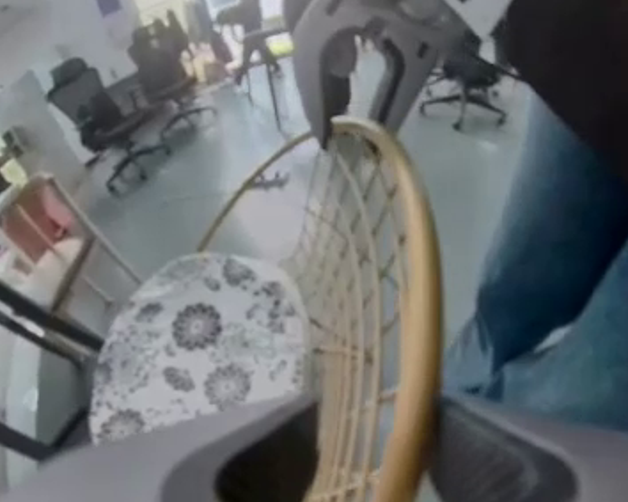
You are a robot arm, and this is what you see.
Query: Between the surface at (192, 360) and the surface at (396, 75), which is further from where the shot was taken?
Result: The surface at (192, 360)
Query: What is the depth separation between the surface at (307, 353) and the surface at (217, 345), the farther of the two (millimeters)?
Result: Approximately 63 mm
Query: Can you tell how far the surface at (187, 316) is from the camera (millimeters)?
Result: Approximately 460 mm
Query: What is the depth value of the surface at (176, 362) (millimeters)?
Result: Approximately 417 mm
Query: What is the depth value of the surface at (187, 417) (millimeters)?
Result: Approximately 351 mm
Query: Tell me the distance between the surface at (307, 353) and the surface at (187, 417). I need it in millimeters.
Result: Approximately 212 mm
